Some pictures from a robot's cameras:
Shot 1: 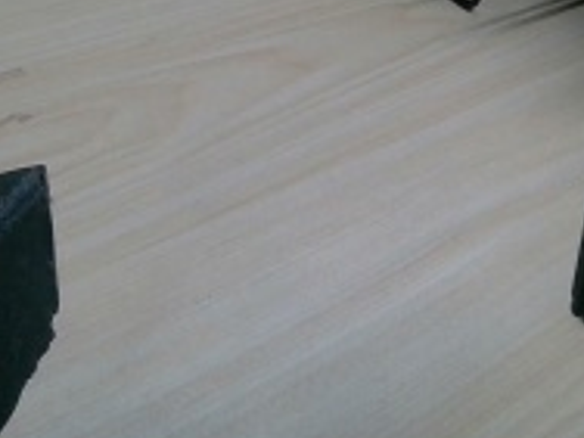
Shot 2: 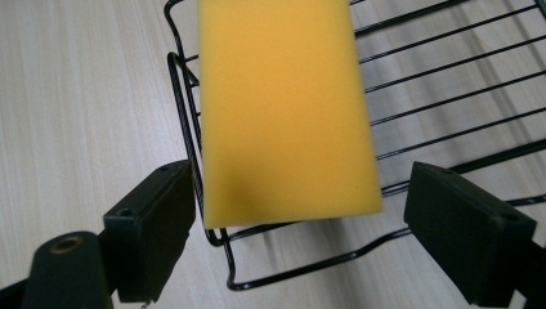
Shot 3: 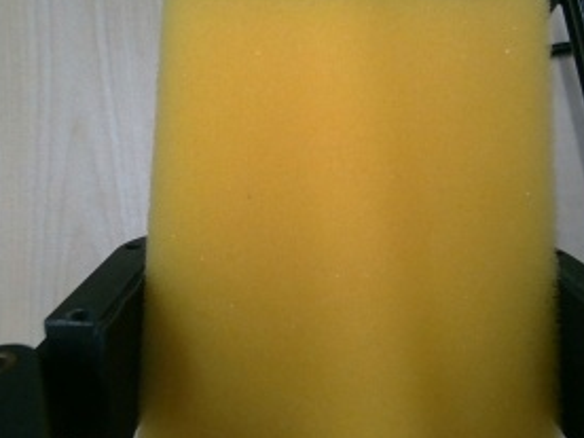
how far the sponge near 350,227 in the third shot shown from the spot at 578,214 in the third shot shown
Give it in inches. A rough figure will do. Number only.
5
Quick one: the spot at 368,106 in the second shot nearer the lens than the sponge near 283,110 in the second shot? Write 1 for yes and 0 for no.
0
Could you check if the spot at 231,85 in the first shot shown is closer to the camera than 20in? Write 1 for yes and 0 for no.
1
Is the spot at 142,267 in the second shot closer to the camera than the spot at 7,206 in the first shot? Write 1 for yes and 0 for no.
1
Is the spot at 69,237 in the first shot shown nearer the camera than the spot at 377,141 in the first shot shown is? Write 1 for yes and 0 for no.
1
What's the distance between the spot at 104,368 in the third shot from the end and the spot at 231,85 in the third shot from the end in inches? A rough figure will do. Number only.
5
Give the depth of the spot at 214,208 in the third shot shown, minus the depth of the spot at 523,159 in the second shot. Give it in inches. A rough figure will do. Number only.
-4
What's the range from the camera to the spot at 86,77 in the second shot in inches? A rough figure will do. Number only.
8
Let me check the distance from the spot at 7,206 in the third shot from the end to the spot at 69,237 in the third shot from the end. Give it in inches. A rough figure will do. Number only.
5
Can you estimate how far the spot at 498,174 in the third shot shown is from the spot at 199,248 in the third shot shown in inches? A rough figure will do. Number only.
2
